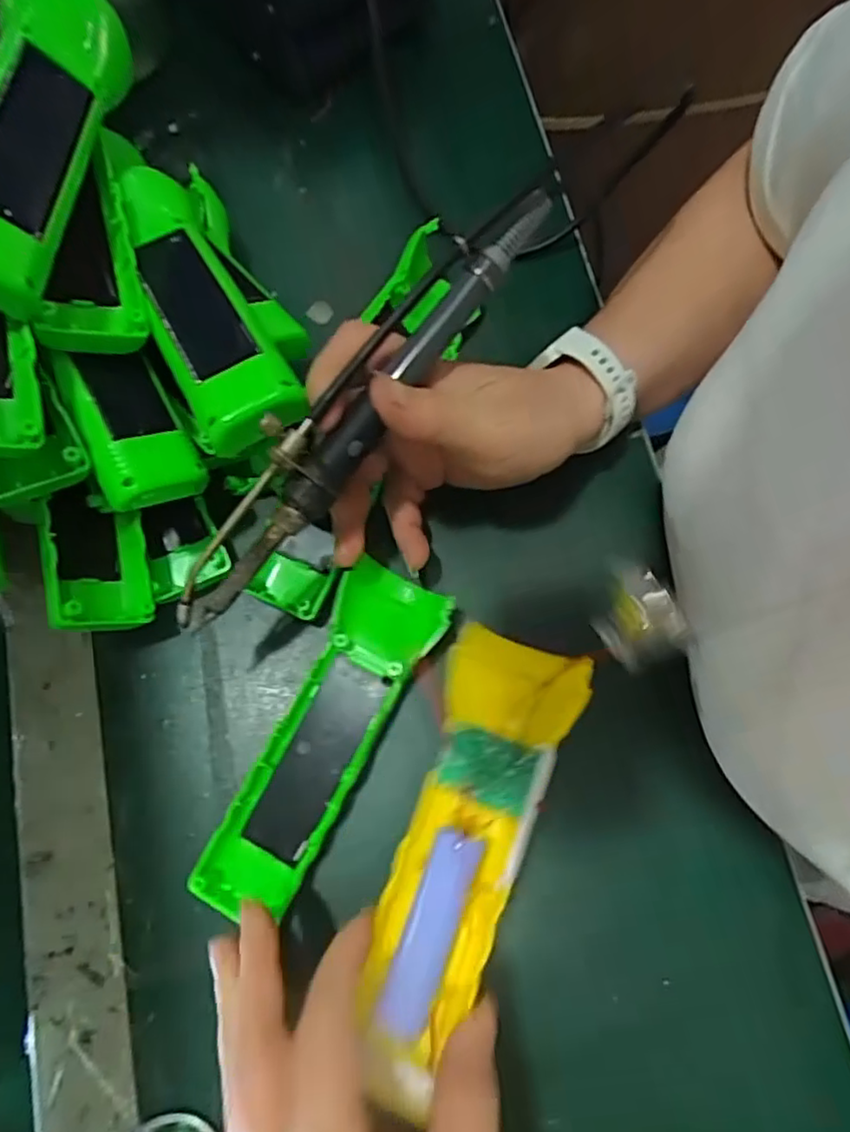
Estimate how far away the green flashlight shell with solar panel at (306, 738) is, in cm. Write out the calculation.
Edge pixels: (405, 578), (231, 920)
Physical size parallel to the image plane ≈ 17.6 cm
Size in the image = sqrt((405 - 231)^2 + (920 - 578)^2) = 384 px
Focal length ≈ 640 px
Distance = focal length * physical size / size in the image = 640 * 17.6 / 384 = 29.3 cm
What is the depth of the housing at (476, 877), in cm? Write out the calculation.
Edge pixels: (543, 650), (373, 1102)
Physical size parallel to the image plane ≈ 17.7 cm
Size in the image = sqrt((543 - 373)^2 + (1102 - 650)^2) = 483 px
Distance = focal length * physical size / size in the image = 640 * 17.7 / 483 = 23.5 cm
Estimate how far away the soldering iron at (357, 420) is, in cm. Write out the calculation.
Edge pixels: (514, 201), (191, 628)
Physical size parallel to the image plane ≈ 20.0 cm
Size in the image = sqrt((514 - 191)^2 + (628 - 201)^2) = 535 px
Distance = focal length * physical size / size in the image = 640 * 20.0 / 535 = 23.9 cm
